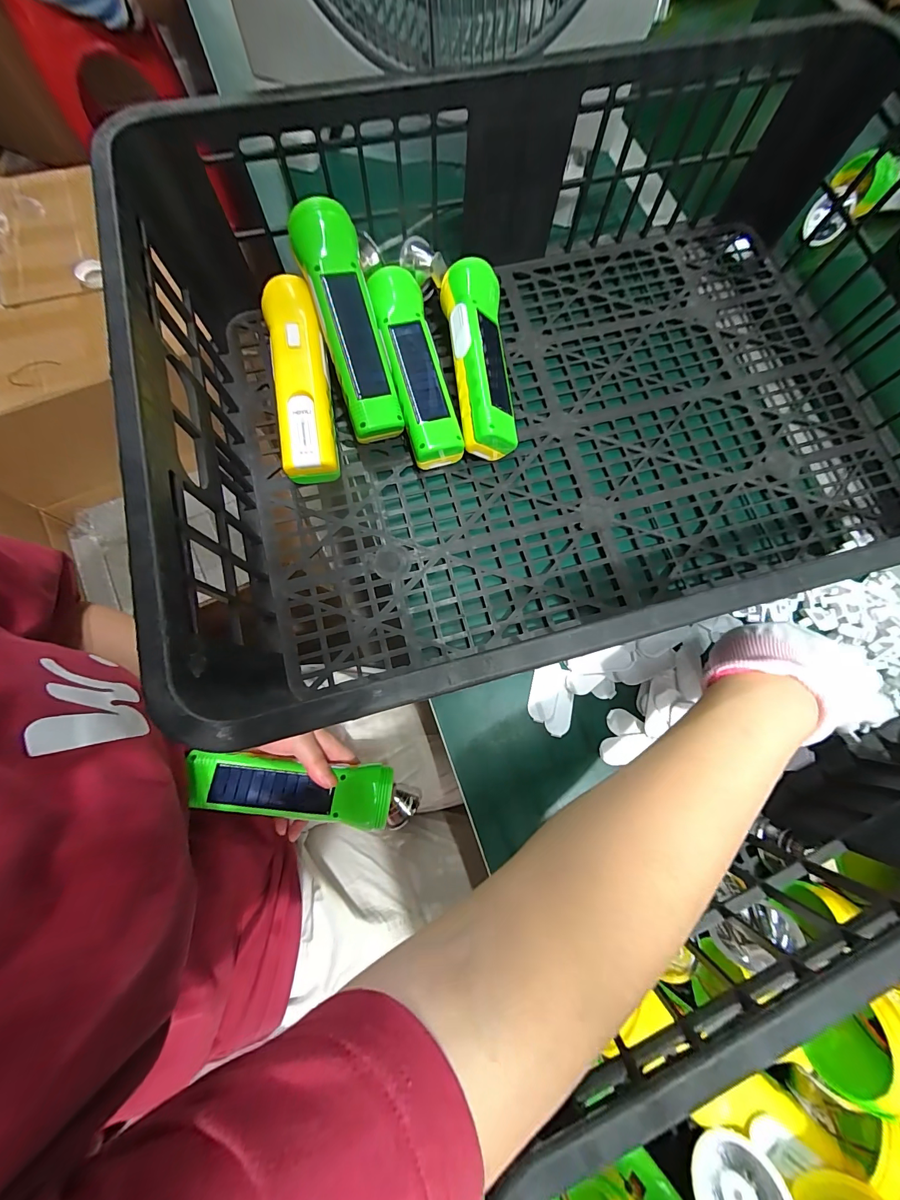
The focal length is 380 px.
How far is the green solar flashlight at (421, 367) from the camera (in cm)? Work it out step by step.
Edges: (387, 265), (444, 467)
Physical size ~ 18.3 cm
Apparent size = sqrt((444 - 387)**2 + (467 - 265)**2) = 210 px
Depth = focal length * physical size / apparent size = 380 * 18.3 / 210 = 33.1 cm
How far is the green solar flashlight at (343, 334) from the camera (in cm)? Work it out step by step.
Edges: (309, 197), (390, 437)
Physical size ~ 20.6 cm
Apparent size = sqrt((390 - 309)**2 + (437 - 197)**2) = 253 px
Depth = focal length * physical size / apparent size = 380 * 20.6 / 253 = 30.9 cm
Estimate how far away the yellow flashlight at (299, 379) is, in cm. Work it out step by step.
Edges: (286, 274), (313, 483)
Physical size ~ 17.8 cm
Apparent size = sqrt((313 - 286)**2 + (483 - 274)**2) = 211 px
Depth = focal length * physical size / apparent size = 380 * 17.8 / 211 = 32.1 cm
